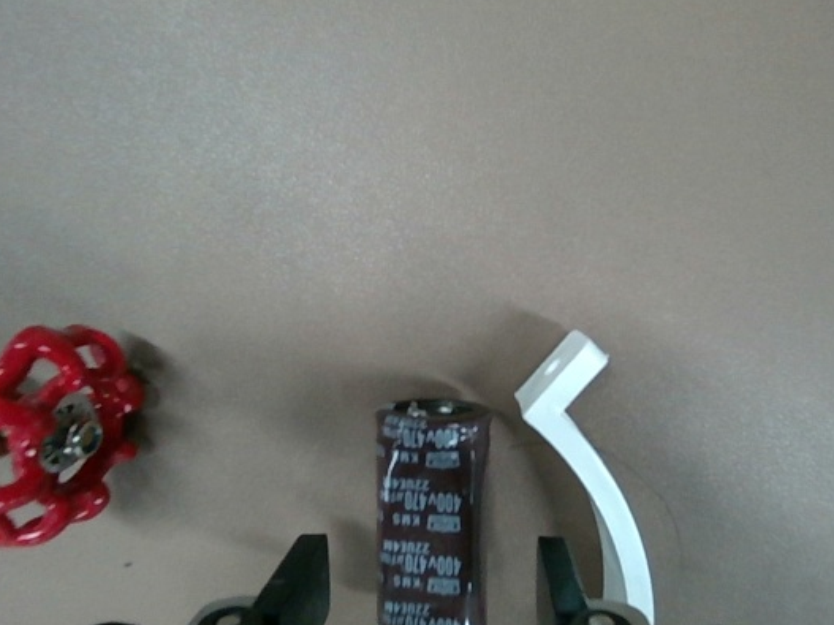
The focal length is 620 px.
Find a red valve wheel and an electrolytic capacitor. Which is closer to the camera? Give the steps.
Red valve wheel: pixel (41, 432), depth: about 12.7 cm
Electrolytic capacitor: pixel (431, 527), depth: about 15.2 cm
Comparison: 12.7 < 15.2
Answer: red valve wheel
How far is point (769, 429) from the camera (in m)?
0.182
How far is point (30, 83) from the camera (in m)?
0.158
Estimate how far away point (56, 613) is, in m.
0.174
